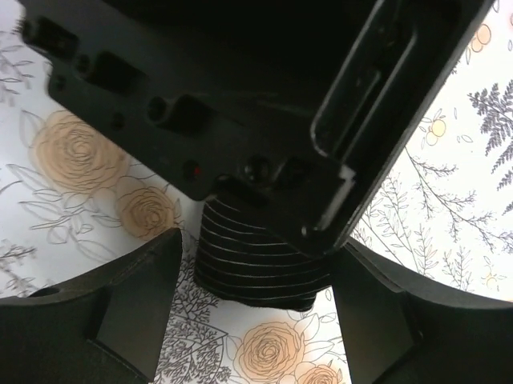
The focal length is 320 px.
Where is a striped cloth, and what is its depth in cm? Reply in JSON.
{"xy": [244, 266], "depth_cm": 13.4}
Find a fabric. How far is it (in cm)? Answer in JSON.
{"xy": [81, 206], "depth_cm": 14.8}
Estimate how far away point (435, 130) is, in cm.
18.4
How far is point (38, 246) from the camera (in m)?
0.15
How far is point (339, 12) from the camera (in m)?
0.04
